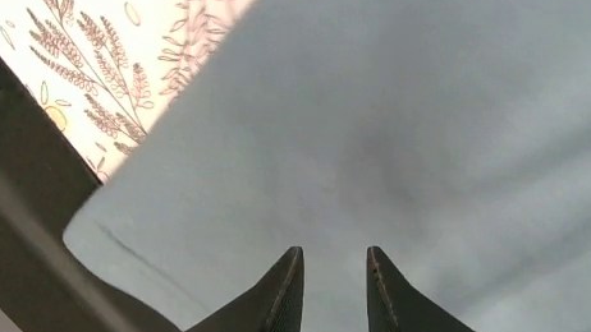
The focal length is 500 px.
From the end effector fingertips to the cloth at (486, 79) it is 0.070 m.
